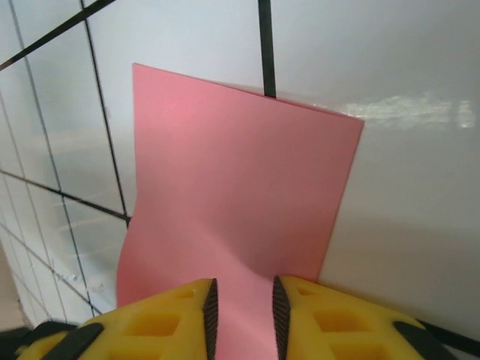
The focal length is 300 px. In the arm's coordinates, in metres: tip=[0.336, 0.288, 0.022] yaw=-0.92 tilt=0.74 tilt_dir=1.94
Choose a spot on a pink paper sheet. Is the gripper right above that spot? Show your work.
Pink paper sheet: pixel (242, 172)
Spot straight below the gripper: (265, 278)
Gap right in the picture ≈ -0.009 m
Gap up in the picture ≈ 0.037 m
Picture right, in the arm's axes = (cos(yaw), sin(yaw)) = (cos(-0.92), sin(-0.92)) = (0.606, -0.796)
Picture up, in the arm's axes = (-sin(yaw), cos(yaw)) = (0.796, 0.606)
Move = gap right × picture right + gap up × picture up = -0.009 × (0.606, -0.796) + 0.037 × (0.796, 0.606) = (0.024, 0.030) m
Target = tip + move = (0.336, 0.288) + (0.024, 0.030) = (0.360, 0.318) m
Length of the move = √(0.024² + 0.030²) = 0.038 m
Lined up (within 0.02 m)? 0.038 ≥ 0.02, so no
